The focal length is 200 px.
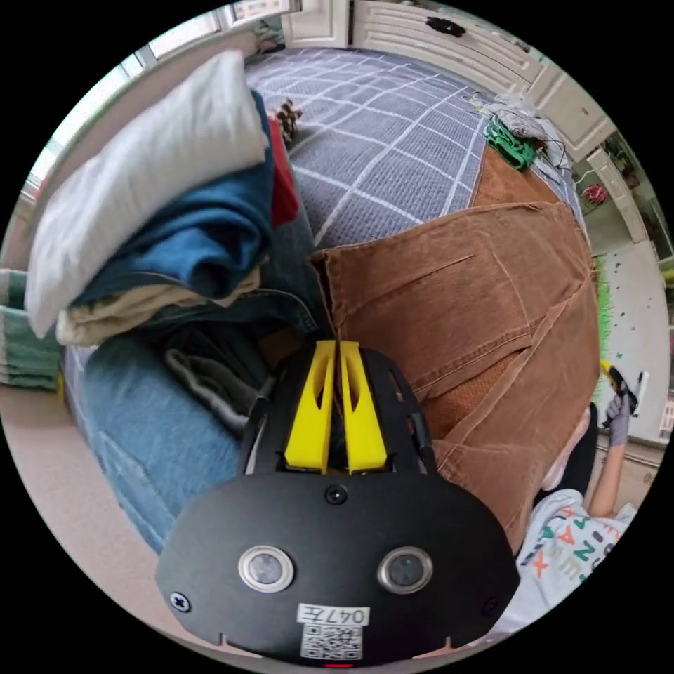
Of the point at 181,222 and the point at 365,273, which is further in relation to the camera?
the point at 365,273

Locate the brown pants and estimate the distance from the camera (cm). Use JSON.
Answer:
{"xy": [456, 295], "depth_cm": 38.6}

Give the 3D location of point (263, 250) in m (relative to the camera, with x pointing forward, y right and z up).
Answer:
(0.131, -0.056, 0.069)

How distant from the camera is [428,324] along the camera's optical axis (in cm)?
38.0

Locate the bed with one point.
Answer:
(379, 140)

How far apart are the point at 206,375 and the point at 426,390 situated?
392 millimetres

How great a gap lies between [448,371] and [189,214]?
46.0cm

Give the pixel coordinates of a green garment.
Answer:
[509, 144]

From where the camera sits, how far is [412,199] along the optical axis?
0.407 m

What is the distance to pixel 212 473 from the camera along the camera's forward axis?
0.146 m

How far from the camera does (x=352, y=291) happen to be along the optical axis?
37.3cm

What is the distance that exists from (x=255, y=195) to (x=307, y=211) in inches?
13.95

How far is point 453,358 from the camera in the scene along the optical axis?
377mm

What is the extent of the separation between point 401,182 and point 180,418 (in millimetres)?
654

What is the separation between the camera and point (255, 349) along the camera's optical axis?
1.065 ft

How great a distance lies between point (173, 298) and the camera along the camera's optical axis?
156 millimetres

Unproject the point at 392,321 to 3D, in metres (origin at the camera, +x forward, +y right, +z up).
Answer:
(0.377, 0.104, 0.042)

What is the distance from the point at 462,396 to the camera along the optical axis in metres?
0.379

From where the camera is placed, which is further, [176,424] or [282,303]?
[282,303]
